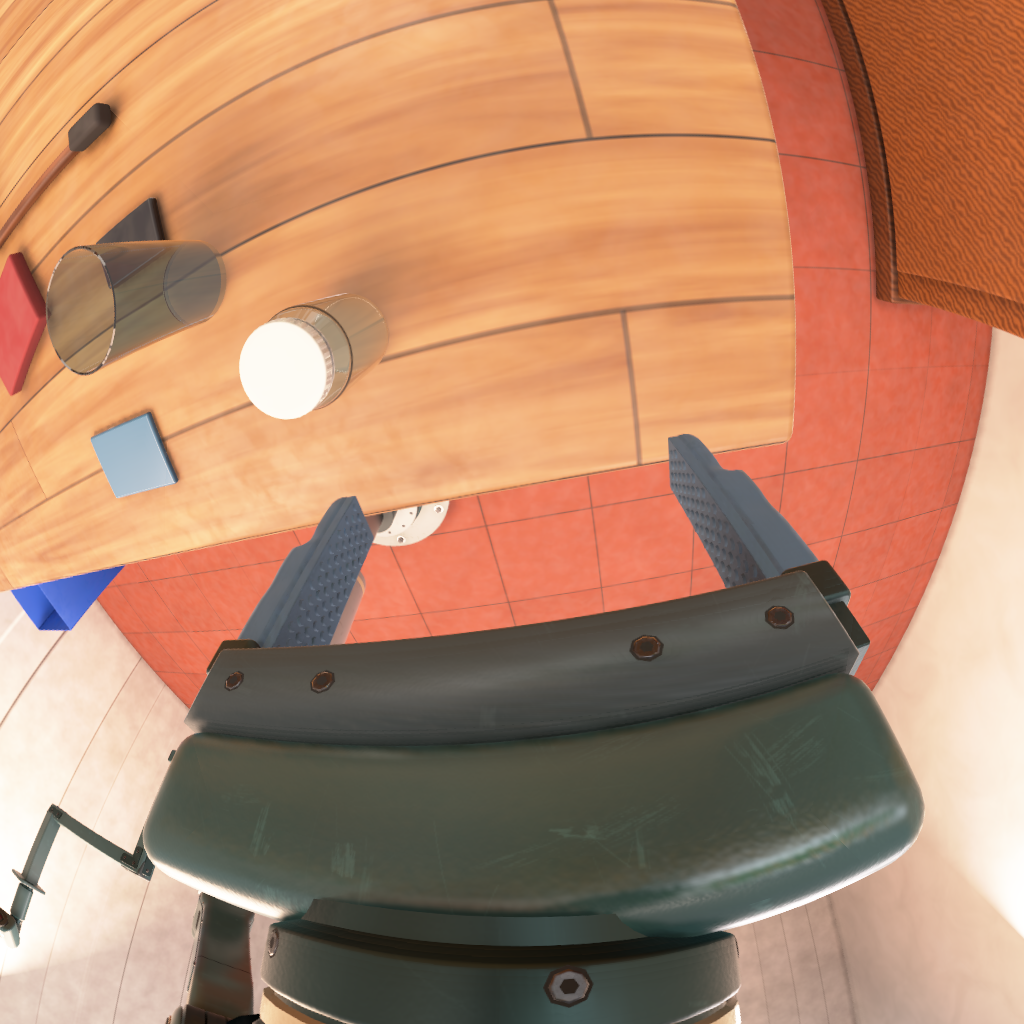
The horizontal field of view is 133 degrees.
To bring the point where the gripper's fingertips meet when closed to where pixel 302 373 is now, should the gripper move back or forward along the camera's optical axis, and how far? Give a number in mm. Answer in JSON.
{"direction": "forward", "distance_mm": 55}

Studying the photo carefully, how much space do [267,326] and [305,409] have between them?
5.1 centimetres

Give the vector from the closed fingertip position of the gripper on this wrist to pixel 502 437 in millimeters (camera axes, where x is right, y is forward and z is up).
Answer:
(-7, 192, 51)

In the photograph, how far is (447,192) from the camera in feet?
0.806

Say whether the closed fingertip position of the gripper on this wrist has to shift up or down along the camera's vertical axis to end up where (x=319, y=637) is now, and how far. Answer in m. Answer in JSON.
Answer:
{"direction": "down", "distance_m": 0.043}

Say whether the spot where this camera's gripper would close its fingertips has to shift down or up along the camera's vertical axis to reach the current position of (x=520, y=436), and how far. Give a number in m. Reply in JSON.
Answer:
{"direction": "up", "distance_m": 0.052}

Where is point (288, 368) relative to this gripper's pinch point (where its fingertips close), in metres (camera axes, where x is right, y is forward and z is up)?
(-0.118, 0.053, 0.068)

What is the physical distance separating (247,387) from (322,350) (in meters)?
0.052

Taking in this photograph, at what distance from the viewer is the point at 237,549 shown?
1.395 metres

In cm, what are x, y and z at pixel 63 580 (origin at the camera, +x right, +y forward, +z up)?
(-169.8, 103.9, -25.9)

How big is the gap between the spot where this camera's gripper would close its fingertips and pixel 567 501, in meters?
1.138

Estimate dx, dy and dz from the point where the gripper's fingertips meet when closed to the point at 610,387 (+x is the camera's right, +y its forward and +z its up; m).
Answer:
(0.075, 0.169, 0.087)

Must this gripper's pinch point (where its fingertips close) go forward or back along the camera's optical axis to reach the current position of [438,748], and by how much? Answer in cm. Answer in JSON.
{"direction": "back", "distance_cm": 10.1}

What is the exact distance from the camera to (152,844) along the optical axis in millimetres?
37

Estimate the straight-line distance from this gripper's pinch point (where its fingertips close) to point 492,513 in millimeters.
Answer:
1152

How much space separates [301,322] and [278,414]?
0.174 feet

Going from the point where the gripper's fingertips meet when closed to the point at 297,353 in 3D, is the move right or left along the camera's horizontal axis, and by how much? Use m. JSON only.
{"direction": "left", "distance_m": 0.111}

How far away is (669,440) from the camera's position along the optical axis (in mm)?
139

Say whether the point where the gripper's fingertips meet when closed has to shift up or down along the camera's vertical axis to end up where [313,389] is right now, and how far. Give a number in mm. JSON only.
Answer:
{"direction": "up", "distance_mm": 57}

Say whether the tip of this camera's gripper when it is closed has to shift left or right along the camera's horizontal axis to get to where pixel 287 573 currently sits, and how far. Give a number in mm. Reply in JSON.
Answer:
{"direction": "left", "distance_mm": 65}
